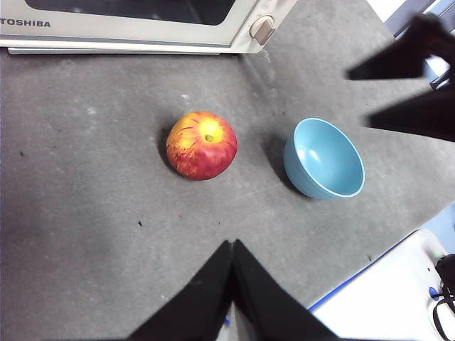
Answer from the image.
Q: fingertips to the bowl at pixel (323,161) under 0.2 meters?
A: Nope
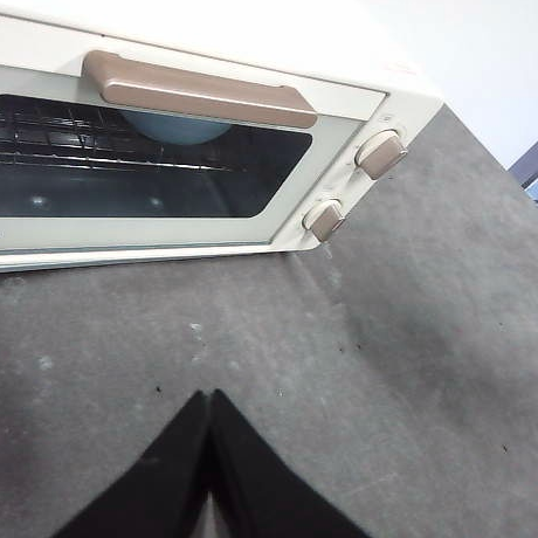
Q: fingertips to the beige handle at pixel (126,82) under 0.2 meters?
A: Yep
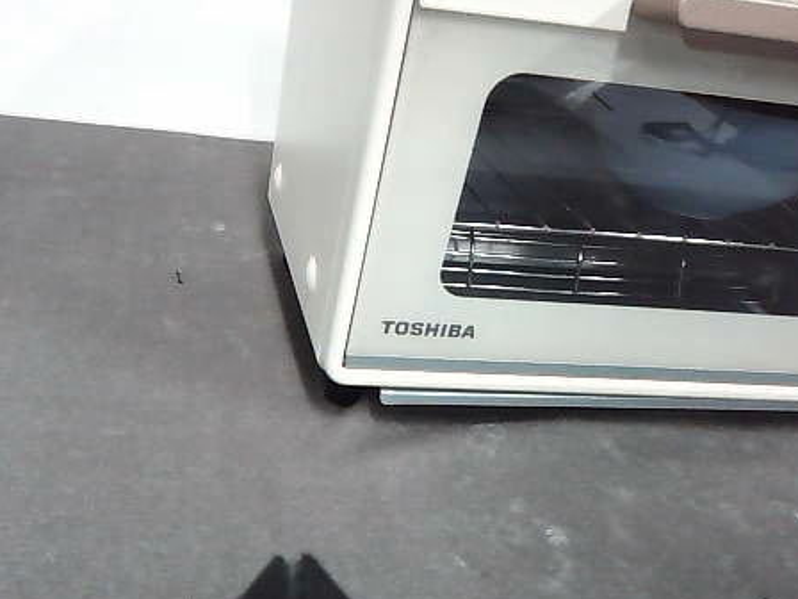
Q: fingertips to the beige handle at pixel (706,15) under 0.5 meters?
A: Yep
